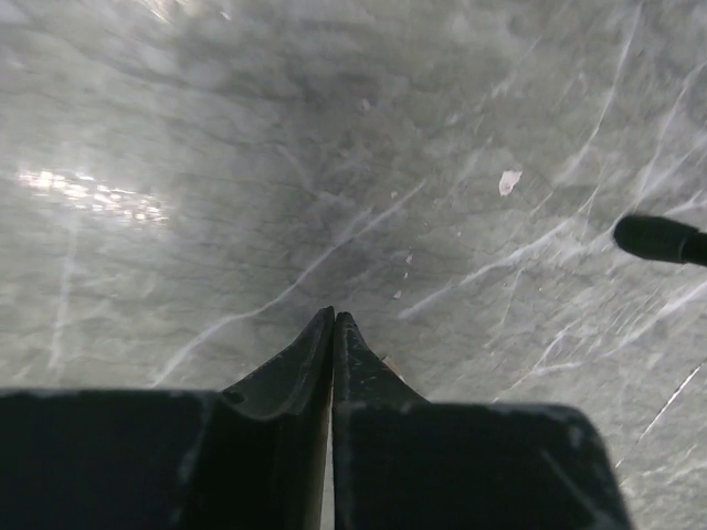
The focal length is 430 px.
Q: What is the true 3D distance from the spot at pixel (149, 127) to the spot at pixel (272, 161)?
A: distance from the spot at pixel (149, 127) to the spot at pixel (272, 161) is roughly 38mm
Q: Give me the depth of the spot at pixel (588, 366).
A: The photo places the spot at pixel (588, 366) at a depth of 223mm.
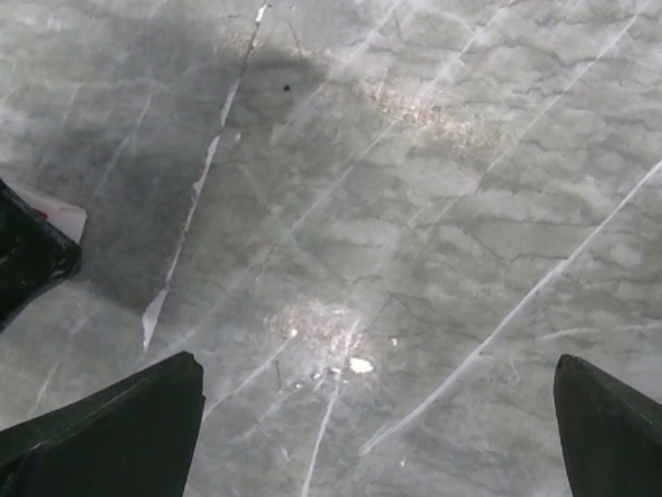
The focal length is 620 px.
Q: What is the true 3D distance from the spot at pixel (601, 352) to the spot at pixel (430, 466)?
A: distance from the spot at pixel (601, 352) to the spot at pixel (430, 466) is roughly 72mm
Q: Give me the depth of the spot at pixel (383, 324).
A: The photo places the spot at pixel (383, 324) at a depth of 219mm.
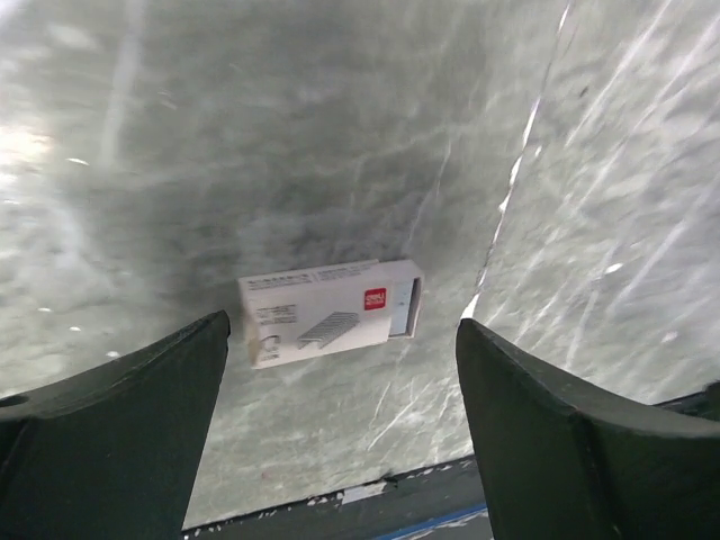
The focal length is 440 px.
Q: What is the true 3D distance from the spot at pixel (312, 280) to the spot at pixel (180, 63)?
A: distance from the spot at pixel (312, 280) to the spot at pixel (180, 63) is roughly 77mm
Q: Give me the depth of the spot at pixel (312, 280).
A: The photo places the spot at pixel (312, 280) at a depth of 156mm.
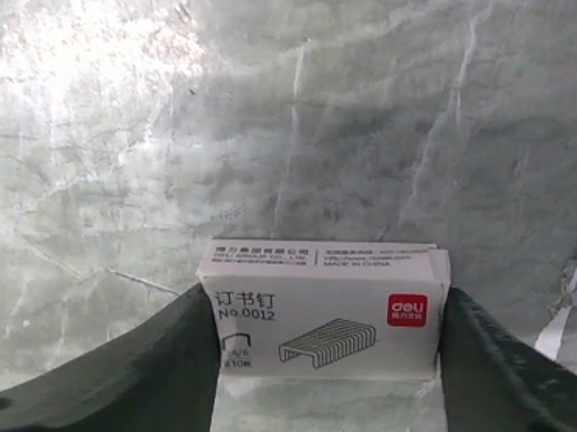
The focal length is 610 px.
Q: What is the true 3D distance from the spot at pixel (296, 73) to the spot at pixel (484, 322)?
A: distance from the spot at pixel (296, 73) to the spot at pixel (484, 322) is roughly 61mm
Q: Give me the depth of the spot at pixel (78, 202).
A: The photo places the spot at pixel (78, 202) at a depth of 145mm.
